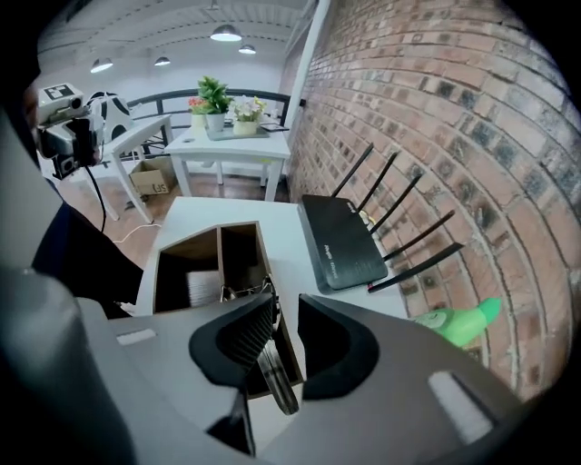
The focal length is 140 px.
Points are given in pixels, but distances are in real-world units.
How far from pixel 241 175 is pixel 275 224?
152.2 cm

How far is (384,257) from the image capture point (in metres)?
0.289

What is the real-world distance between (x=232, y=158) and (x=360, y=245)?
59.8 cm

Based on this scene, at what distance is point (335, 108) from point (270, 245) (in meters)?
0.829

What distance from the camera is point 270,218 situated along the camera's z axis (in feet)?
1.096

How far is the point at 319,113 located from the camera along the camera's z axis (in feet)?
2.623

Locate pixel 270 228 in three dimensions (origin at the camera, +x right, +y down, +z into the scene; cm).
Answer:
(-4.4, 0.0, 31.6)

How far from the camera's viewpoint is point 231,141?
552 mm

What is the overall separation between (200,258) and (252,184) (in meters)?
1.468

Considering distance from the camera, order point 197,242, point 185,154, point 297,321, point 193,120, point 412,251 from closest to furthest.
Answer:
point 197,242
point 297,321
point 412,251
point 185,154
point 193,120

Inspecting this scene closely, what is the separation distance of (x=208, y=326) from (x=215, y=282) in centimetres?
19.5

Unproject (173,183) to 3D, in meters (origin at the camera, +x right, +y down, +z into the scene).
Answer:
(-1.277, -0.492, 1.220)

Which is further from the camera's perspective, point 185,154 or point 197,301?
point 185,154

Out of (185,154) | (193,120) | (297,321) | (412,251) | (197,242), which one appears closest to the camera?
(197,242)

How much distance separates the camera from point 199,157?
501 millimetres

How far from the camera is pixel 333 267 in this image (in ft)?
0.797

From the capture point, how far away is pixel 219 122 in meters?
0.555

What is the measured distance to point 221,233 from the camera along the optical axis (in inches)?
6.35

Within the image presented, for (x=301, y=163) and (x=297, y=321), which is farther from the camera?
(x=301, y=163)

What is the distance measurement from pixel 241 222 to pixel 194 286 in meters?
0.151

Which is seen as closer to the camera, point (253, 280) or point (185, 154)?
point (253, 280)

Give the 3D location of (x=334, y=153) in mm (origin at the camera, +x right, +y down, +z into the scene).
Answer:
(237, -385, 640)

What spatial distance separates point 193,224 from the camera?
0.898ft
